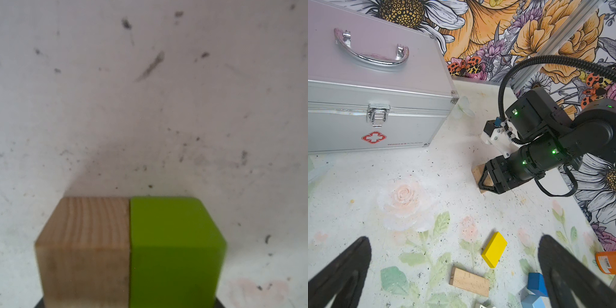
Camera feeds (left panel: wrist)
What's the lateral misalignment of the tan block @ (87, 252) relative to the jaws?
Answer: Left by 1.2 centimeters.
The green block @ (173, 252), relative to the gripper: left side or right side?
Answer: Right.
